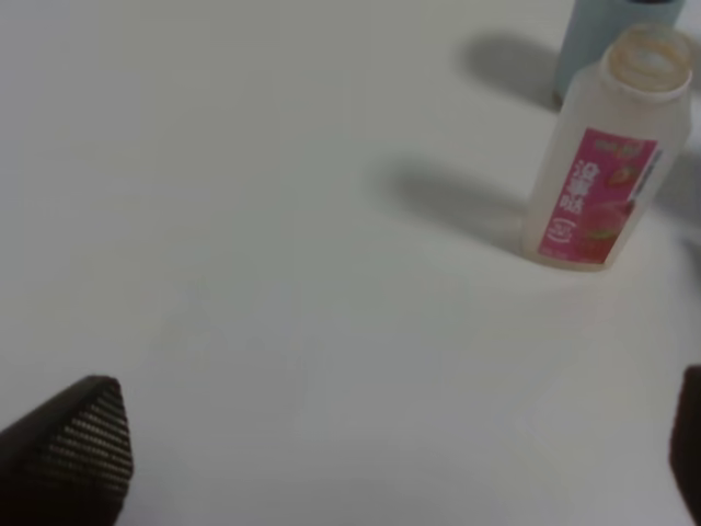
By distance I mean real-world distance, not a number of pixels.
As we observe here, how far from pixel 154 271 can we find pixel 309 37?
25.9 cm

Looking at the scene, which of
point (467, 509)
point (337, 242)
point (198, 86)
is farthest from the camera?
point (198, 86)

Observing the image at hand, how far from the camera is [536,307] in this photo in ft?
1.241

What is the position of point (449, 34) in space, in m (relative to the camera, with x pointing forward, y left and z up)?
(0.555, -0.077, 0.193)

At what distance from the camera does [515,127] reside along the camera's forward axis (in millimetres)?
480

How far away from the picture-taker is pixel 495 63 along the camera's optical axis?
531 mm

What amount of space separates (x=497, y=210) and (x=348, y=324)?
132 mm

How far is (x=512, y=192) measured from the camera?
0.437 meters

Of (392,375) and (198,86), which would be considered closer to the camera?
(392,375)

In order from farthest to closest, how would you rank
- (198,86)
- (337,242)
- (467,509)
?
1. (198,86)
2. (337,242)
3. (467,509)

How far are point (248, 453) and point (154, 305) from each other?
4.05 inches

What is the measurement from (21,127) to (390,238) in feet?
0.861

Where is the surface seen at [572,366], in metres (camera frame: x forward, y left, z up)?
(0.354, -0.114, -0.053)

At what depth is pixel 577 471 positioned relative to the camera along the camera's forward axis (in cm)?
31.7

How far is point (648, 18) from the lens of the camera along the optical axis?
0.402 m

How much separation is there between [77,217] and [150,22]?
21.8 cm

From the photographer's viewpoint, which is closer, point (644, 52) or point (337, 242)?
point (644, 52)

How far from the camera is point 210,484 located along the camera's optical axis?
30.4cm

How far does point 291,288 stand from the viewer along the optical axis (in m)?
0.377

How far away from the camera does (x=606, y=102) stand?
0.313 meters

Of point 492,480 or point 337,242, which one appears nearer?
point 492,480

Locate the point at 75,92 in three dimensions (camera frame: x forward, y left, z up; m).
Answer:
(0.480, 0.201, 0.125)

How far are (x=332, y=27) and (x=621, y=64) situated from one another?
0.978ft
